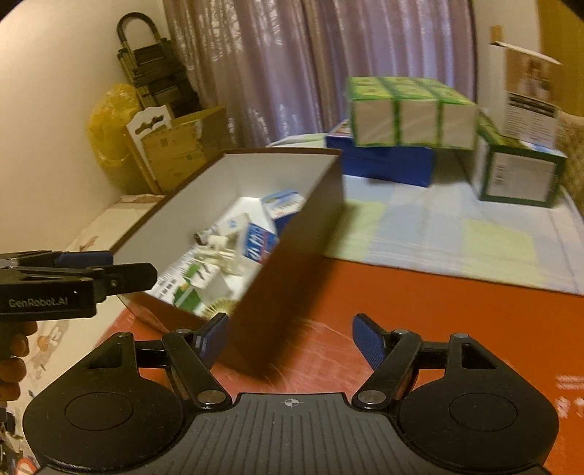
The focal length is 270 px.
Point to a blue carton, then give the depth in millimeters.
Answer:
[261,242], 398 millimeters

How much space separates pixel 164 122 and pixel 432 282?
157.5 centimetres

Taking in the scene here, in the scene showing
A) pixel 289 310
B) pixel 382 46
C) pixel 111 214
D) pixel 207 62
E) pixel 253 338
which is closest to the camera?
pixel 253 338

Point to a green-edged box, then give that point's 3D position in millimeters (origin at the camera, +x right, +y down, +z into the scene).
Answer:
[518,175], at (427, -144, 369)

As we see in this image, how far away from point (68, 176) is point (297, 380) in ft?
5.238

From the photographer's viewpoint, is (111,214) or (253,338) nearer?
(253,338)

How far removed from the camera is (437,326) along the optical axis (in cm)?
28.9

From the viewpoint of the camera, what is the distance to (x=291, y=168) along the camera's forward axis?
0.475 metres

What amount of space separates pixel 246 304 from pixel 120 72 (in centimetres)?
181.9

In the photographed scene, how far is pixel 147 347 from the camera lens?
8.1 cm

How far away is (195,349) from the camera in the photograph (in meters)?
0.091

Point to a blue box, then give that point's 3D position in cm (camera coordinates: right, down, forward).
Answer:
[386,160], at (18.8, -18.1, 50.2)

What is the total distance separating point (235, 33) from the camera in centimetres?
124.7

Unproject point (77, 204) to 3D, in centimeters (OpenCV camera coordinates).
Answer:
(-124.0, -27.3, 119.6)

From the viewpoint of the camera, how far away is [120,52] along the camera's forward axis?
1093 mm

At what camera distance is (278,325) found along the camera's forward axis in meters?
0.304

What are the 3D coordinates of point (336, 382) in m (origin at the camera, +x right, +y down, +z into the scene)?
(0.047, 0.141, 0.267)

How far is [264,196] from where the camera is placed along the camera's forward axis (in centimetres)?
55.2

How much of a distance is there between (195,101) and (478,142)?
191.3 centimetres

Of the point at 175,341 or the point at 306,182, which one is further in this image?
the point at 306,182
